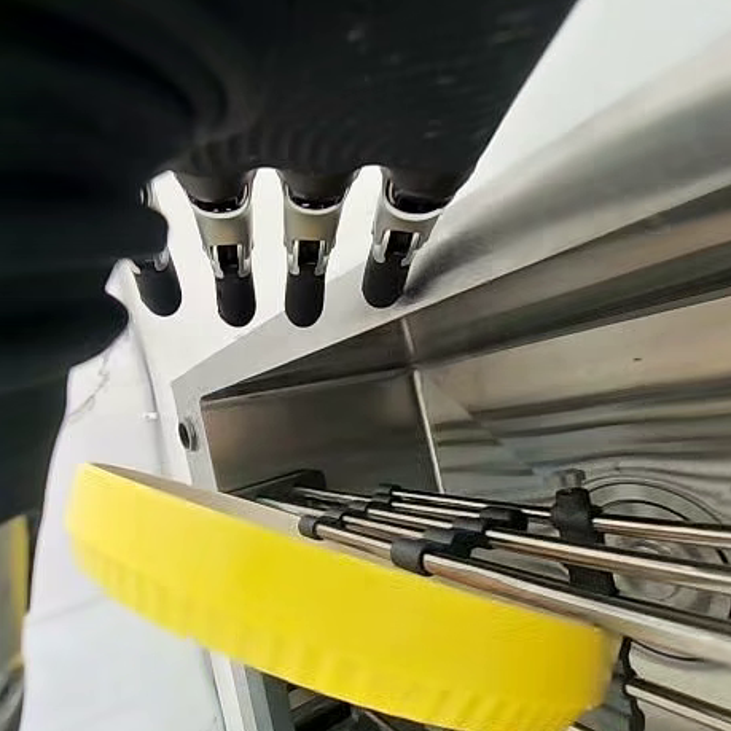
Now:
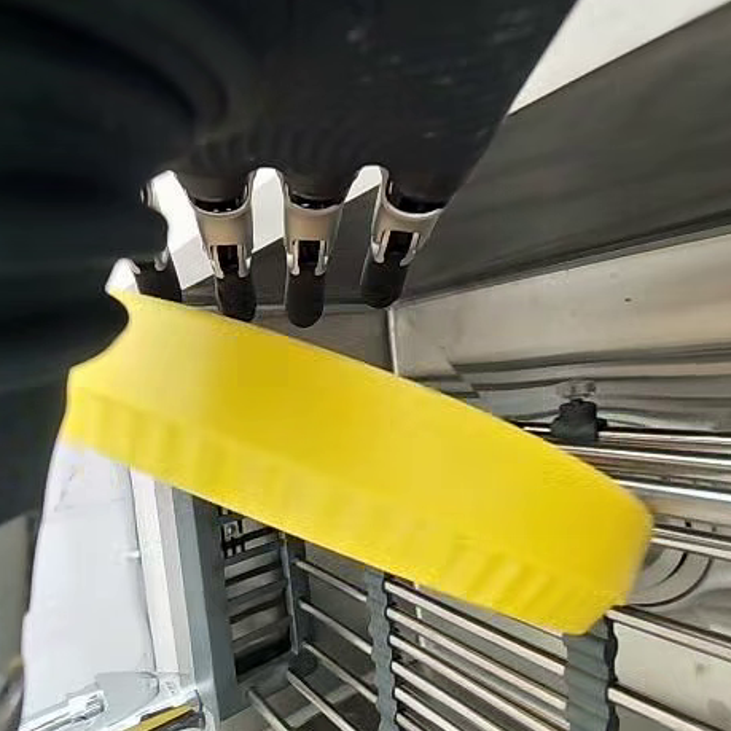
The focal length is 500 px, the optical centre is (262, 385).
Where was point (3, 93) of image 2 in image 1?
on the gripper
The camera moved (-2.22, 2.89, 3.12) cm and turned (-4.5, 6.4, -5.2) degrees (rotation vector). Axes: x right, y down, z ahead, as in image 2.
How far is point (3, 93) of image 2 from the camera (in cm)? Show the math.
Match in image 1: it moves with the camera, so can't triangulate
Depth ~ 4.3 cm
